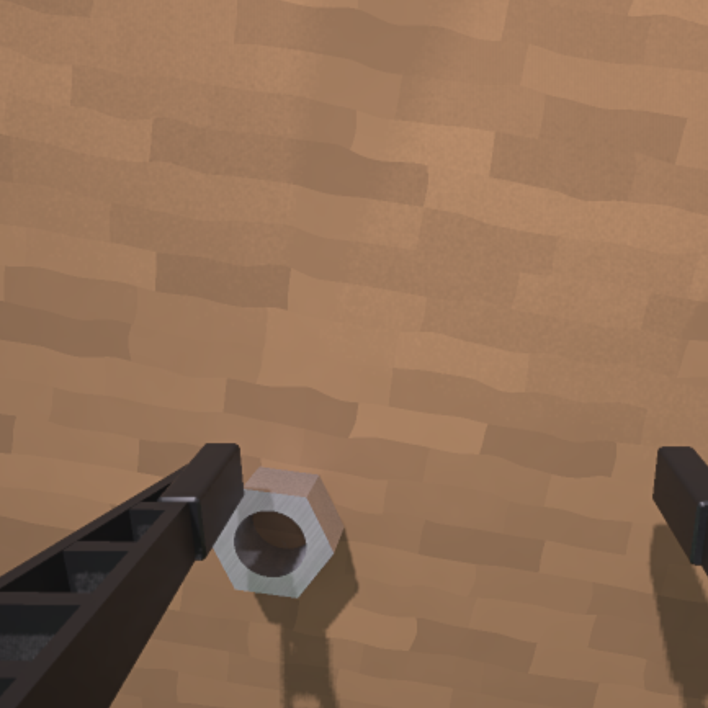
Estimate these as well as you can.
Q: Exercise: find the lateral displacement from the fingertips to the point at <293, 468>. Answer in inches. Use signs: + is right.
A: -1.5
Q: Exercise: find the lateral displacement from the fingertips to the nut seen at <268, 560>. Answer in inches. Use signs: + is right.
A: -1.7
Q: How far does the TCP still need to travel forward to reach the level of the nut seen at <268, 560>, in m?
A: 0.014
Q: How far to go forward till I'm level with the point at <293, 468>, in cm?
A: 2.2
